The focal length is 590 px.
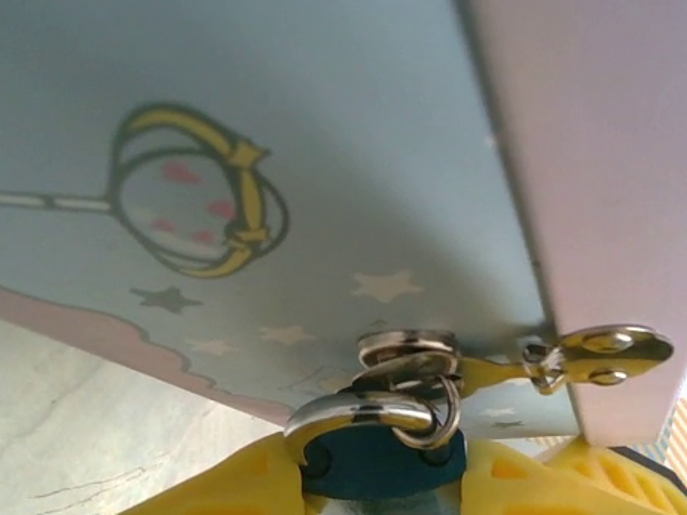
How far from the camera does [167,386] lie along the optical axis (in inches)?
6.26

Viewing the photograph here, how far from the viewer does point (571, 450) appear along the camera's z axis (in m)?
0.127

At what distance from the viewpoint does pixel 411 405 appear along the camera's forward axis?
74mm

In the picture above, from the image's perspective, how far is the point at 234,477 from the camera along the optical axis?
76mm

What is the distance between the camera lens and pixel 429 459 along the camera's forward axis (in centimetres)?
7.9

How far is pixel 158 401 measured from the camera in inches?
6.16

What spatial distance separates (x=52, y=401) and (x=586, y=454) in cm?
11.7

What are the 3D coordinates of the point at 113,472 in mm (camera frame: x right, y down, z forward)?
(-57, 53, 148)

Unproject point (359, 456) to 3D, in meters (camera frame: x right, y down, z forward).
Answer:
(0.002, 0.028, 0.081)

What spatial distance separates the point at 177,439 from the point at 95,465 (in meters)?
0.027

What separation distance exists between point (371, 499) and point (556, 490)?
0.074ft

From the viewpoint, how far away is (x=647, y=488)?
137mm

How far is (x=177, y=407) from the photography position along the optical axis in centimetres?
16.4
